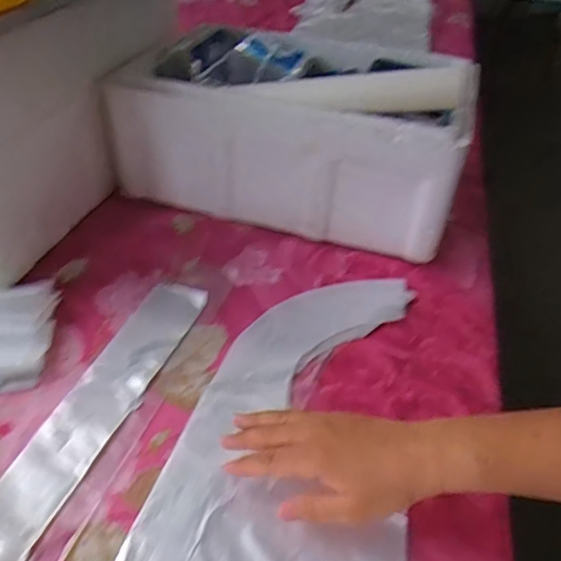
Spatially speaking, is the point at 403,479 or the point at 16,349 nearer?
the point at 403,479

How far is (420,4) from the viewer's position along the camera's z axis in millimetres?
1325

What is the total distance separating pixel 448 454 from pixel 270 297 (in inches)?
10.41

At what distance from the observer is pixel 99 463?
41.1 cm

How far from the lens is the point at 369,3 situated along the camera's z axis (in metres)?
1.33

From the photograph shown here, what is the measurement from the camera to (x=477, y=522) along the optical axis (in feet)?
1.29

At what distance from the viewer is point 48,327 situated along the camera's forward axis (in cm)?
49.7

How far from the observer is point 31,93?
0.50m

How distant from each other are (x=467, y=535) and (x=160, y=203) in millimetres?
471

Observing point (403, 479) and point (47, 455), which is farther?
point (47, 455)

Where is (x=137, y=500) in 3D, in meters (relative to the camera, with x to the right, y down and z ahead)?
(-0.106, 0.163, 0.393)

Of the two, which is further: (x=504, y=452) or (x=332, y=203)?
(x=332, y=203)

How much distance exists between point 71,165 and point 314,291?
0.957 ft

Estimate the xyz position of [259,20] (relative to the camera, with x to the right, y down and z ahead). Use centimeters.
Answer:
(-4.9, -60.1, 122.4)

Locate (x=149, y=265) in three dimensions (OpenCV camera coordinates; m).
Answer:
(-0.144, -0.017, 0.582)

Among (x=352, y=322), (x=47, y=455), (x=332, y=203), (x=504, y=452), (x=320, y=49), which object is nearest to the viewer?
(x=504, y=452)

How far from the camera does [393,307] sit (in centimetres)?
54.6

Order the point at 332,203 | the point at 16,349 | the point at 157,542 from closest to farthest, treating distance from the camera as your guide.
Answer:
the point at 157,542 < the point at 16,349 < the point at 332,203

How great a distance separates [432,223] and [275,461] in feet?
1.04

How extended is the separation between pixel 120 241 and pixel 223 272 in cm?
12.8

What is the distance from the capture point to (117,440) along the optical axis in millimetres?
425

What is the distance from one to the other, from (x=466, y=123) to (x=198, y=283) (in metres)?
0.31

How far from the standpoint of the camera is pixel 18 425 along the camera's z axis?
433 millimetres
